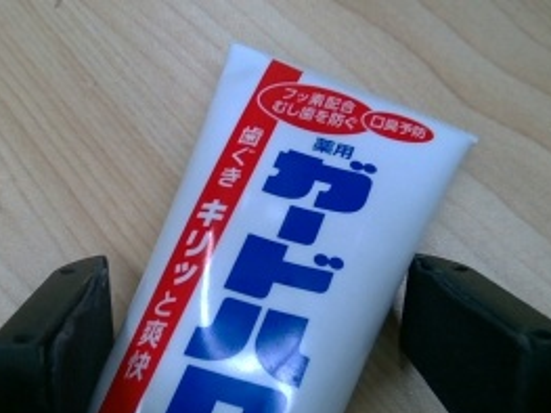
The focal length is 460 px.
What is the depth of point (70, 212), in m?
0.112
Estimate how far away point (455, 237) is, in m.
0.110
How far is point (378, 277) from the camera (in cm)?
8.7
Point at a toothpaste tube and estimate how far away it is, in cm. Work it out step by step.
Location: (323, 166)
Edges: (148, 270), (366, 357)
Apparent size = sqrt((366 - 148)**2 + (357 - 270)**2) = 235 px
True size ~ 4.4 cm
Depth = focal length * true size / apparent size = 460 * 4.4 / 235 = 8.6 cm
